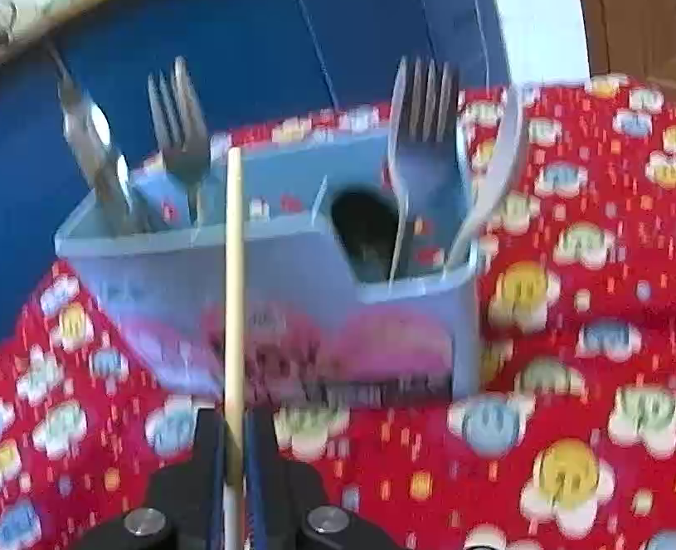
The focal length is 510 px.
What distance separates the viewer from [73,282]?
39.1 centimetres

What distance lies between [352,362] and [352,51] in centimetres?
96.1

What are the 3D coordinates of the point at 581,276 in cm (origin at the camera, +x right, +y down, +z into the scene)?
(13.5, 0.0, 25.7)

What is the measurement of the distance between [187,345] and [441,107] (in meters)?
0.159

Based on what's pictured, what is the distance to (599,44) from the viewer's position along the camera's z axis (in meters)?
1.217

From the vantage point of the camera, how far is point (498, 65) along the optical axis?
1456 mm

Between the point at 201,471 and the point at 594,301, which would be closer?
the point at 201,471

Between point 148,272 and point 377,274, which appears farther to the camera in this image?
point 377,274

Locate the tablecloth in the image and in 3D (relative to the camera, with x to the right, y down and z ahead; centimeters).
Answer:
(643, 382), at (14.8, 4.7, 20.8)

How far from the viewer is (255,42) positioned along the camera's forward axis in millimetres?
858

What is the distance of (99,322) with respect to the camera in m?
0.356

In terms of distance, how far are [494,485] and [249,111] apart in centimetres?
83.8

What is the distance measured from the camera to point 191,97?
21.8 centimetres

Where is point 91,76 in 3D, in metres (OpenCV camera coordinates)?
(-0.362, -0.311, 0.670)

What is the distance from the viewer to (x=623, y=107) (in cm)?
38.1

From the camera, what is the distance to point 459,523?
0.594ft

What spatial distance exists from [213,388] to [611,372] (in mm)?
206

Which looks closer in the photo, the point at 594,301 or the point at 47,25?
the point at 594,301
